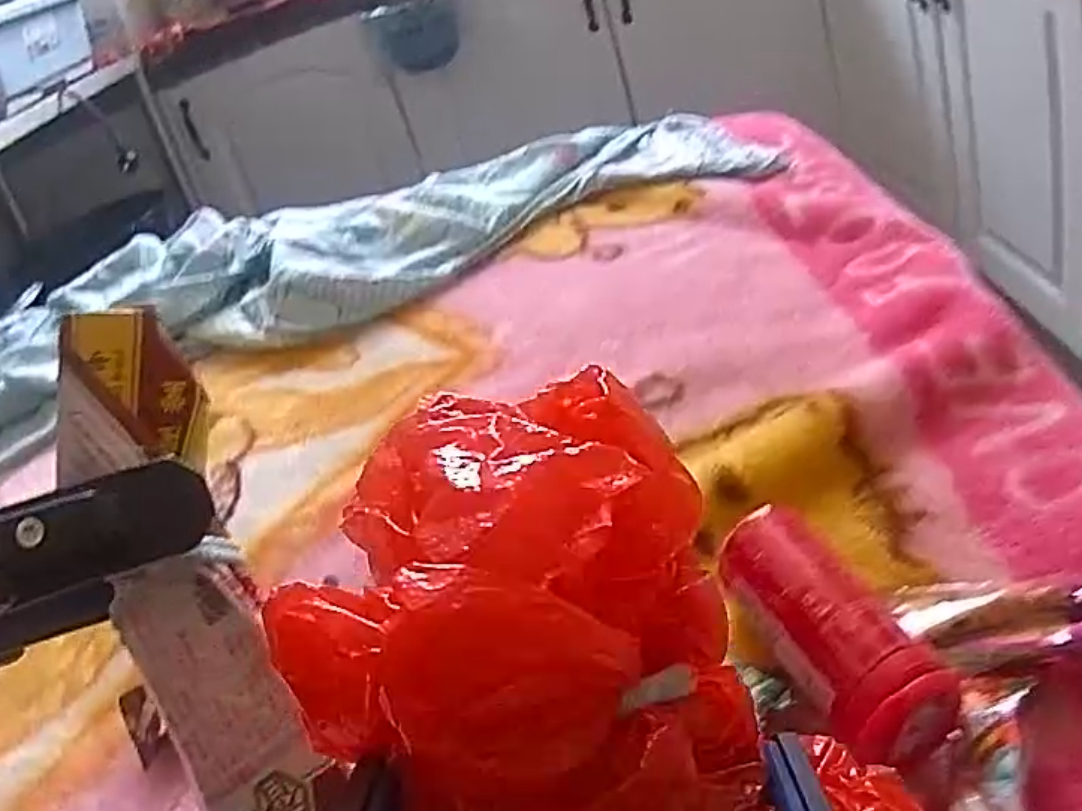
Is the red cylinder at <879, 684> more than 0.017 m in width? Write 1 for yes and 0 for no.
1

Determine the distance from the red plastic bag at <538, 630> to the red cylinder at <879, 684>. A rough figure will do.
About 0.15 m.

